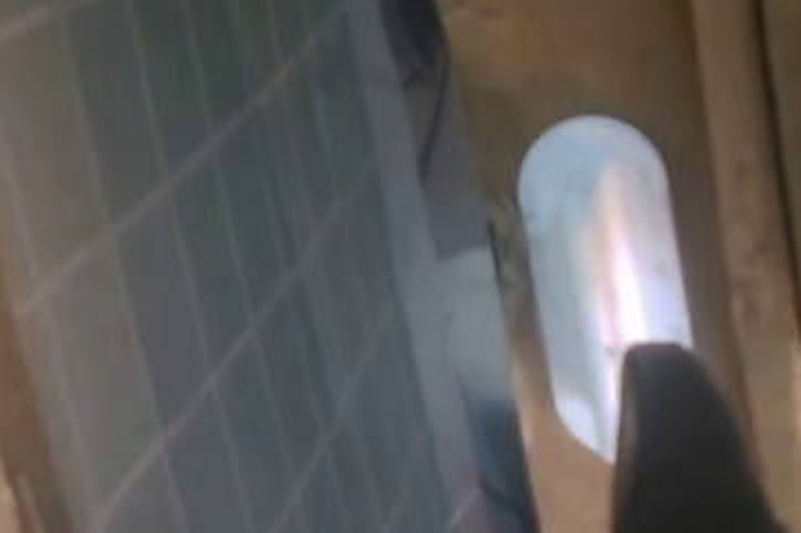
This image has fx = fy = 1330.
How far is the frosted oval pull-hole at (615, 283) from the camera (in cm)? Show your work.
Physical span ≈ 1.6 cm
Opposite edges: (533, 297), (681, 273)
Apparent span = √((681 - 533)² + (297 - 273)²) = 150 px
Distance from the camera = focal length × physical span / apparent span = 1330 × 1.6 / 150 = 14.2 cm
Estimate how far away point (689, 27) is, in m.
0.14
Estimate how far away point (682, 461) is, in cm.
9.1
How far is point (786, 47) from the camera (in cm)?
13.2
